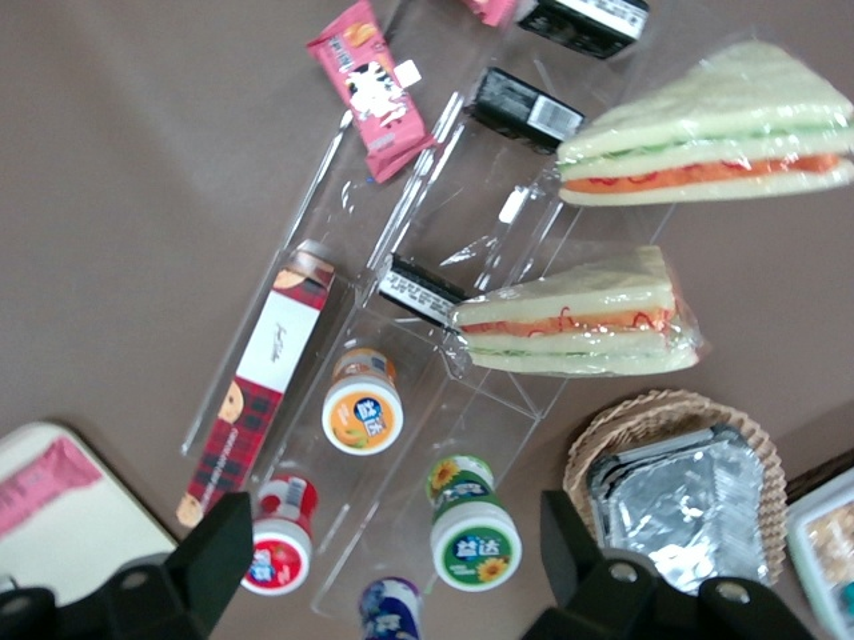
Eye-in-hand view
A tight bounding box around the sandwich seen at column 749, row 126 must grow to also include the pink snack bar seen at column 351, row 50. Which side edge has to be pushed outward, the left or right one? Left.
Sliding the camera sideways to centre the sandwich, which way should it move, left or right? Right.
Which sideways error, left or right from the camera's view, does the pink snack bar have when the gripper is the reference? Left.
